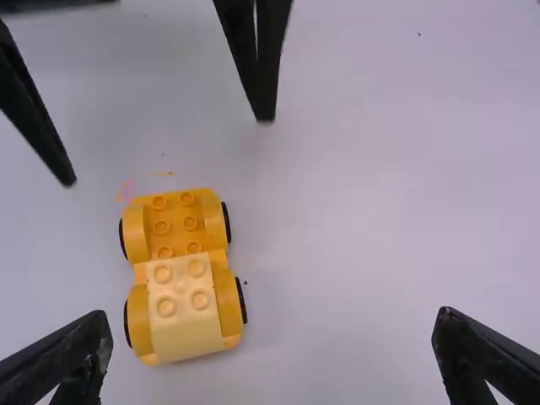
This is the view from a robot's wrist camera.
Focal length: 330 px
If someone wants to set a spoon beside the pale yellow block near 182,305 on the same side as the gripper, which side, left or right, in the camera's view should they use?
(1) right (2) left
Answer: (1)
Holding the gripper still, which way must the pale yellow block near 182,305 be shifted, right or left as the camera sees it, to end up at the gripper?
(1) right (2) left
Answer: (1)
